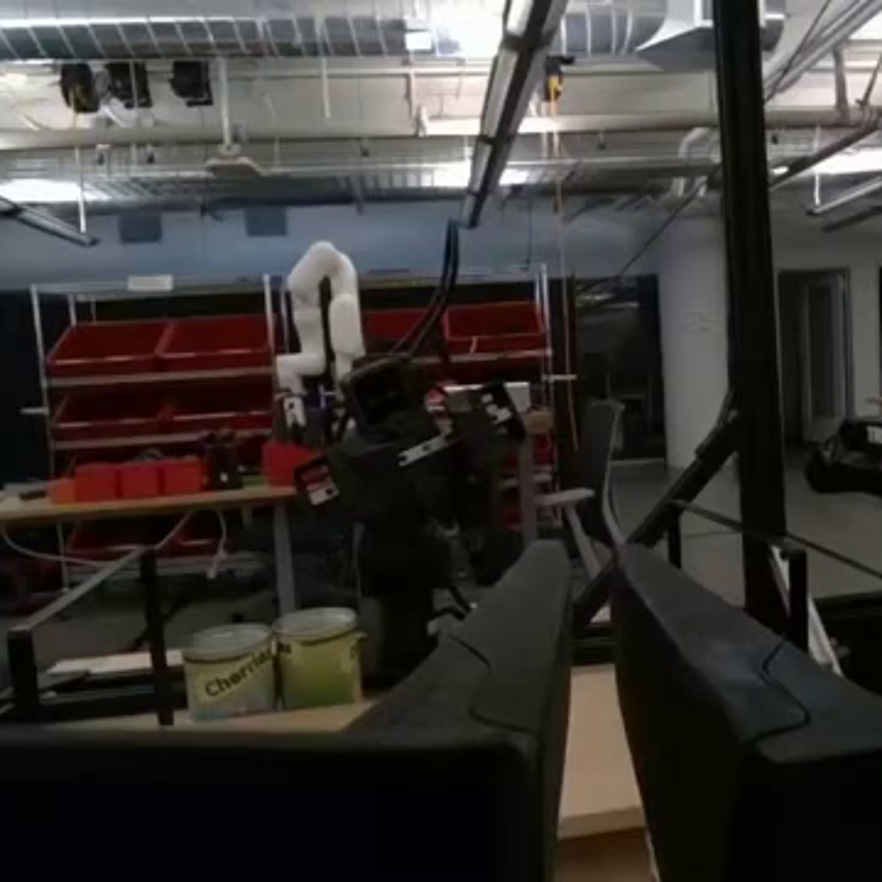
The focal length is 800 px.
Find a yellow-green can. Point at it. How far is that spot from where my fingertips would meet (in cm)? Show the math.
Where the fingertips would meet: pixel (606, 588), depth ≈ 11.0 cm
Yellow-green can: pixel (317, 635), depth ≈ 62.1 cm
Forward = object depth - fingertip depth = 62.1 - 11.0 = 51.1 cm
Right of the fingertips ≈ -17.9 cm
Down from the fingertips ≈ 12.7 cm
Distance = √(forward² + right² + down²) = √(51.1² + (-17.9)² + 12.7²) = 55.6 cm
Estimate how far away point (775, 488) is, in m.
0.764
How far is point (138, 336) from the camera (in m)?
4.104
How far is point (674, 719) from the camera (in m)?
0.079
